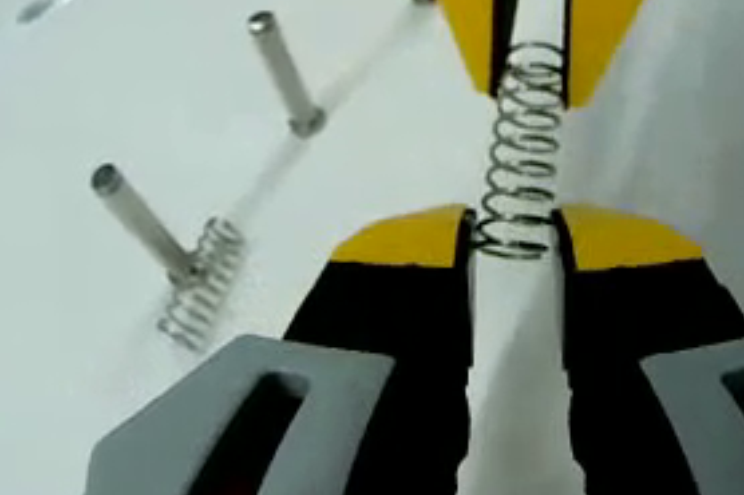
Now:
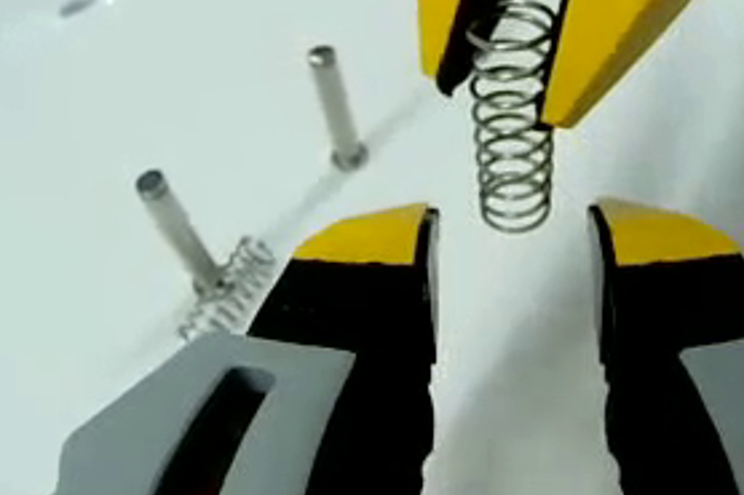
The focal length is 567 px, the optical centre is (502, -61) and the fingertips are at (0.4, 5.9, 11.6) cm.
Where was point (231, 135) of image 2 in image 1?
[187, 115]
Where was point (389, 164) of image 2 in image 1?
[345, 123]
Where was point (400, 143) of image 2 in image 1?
[355, 101]
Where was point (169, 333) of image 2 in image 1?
[152, 328]
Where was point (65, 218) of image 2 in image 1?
[40, 226]
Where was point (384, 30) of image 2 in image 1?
out of view
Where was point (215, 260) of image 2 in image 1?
[184, 247]
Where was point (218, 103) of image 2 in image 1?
[171, 85]
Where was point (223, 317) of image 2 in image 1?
[200, 305]
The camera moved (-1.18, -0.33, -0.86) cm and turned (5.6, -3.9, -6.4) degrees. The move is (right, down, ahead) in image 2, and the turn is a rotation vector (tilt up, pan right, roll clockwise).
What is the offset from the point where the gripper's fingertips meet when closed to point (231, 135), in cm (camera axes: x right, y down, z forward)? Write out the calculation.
Same point in image 1: (187, 115)
Lens distortion: too large to triangulate
Depth by eye: about 24.8 cm
Right of the camera: about -13.5 cm
Down from the camera: about 9.8 cm
From the fingertips = (right, down, depth) - fingertips = (-13.5, 9.8, 24.8) - (0.4, 5.9, 11.6) = (-13.9, 3.9, 13.2) cm
Between the fingers? no
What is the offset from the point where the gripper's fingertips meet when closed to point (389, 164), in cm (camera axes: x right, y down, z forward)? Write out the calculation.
Same point in image 1: (345, 123)
Lens distortion: too large to triangulate
Depth by eye: about 23.2 cm
Right of the camera: about -5.0 cm
Down from the camera: about 9.9 cm
From the fingertips = (right, down, depth) - fingertips = (-5.0, 9.9, 23.2) - (0.4, 5.9, 11.6) = (-5.4, 4.0, 11.6) cm
Between the fingers? no
